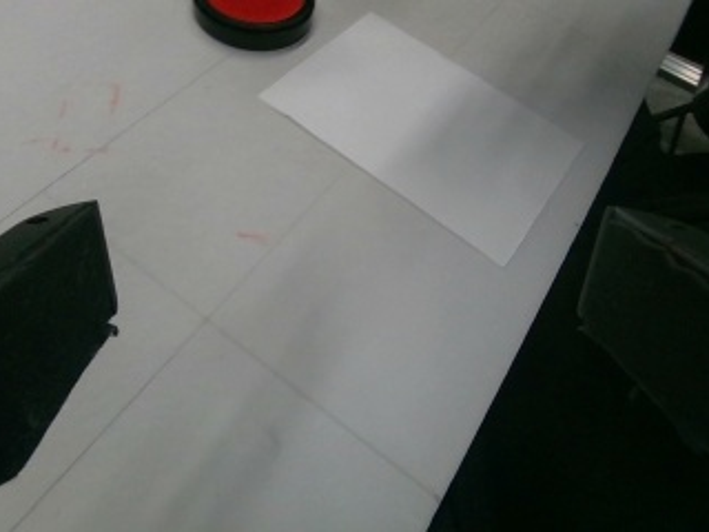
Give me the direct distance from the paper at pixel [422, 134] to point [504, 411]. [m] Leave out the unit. 0.141
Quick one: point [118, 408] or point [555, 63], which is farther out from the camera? point [555, 63]
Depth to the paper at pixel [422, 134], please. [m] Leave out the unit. 0.254
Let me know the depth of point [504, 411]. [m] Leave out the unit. 0.209
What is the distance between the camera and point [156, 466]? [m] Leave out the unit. 0.155
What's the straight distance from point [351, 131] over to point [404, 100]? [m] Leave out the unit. 0.041
